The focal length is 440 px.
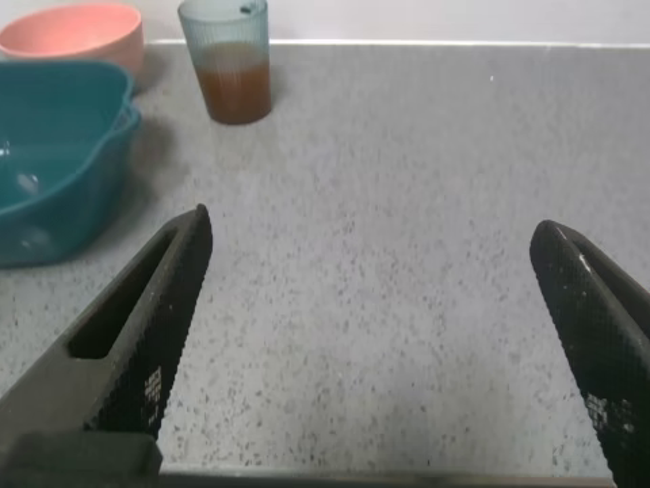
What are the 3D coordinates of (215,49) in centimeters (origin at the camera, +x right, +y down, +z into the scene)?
(-10.1, -18.0, 40.9)

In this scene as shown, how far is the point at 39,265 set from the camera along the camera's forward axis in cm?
33.7

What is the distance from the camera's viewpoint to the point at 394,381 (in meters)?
0.263

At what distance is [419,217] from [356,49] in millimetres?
346

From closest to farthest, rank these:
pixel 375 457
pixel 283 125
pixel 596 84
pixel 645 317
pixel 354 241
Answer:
pixel 645 317 < pixel 375 457 < pixel 354 241 < pixel 283 125 < pixel 596 84

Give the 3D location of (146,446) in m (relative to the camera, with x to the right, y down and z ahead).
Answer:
(-0.025, 0.029, 0.062)

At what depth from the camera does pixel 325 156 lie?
0.430 meters

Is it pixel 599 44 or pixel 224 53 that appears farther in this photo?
pixel 599 44

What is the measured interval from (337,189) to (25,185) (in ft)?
0.941

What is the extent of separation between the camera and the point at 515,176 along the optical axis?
0.401 metres

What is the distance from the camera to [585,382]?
9.2 centimetres

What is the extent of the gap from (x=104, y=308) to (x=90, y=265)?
0.285 m

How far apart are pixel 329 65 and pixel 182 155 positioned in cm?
24.5

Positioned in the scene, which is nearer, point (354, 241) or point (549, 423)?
point (549, 423)

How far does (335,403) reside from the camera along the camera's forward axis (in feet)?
0.836

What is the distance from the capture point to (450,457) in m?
0.232

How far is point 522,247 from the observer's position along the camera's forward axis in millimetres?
339

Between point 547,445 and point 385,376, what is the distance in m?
0.095

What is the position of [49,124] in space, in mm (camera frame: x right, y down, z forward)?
(-263, -115, 423)

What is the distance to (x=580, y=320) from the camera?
0.095 metres

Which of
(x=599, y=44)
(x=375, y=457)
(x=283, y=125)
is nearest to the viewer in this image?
(x=375, y=457)

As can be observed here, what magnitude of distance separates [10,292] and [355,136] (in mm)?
327

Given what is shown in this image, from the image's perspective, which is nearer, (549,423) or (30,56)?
(549,423)
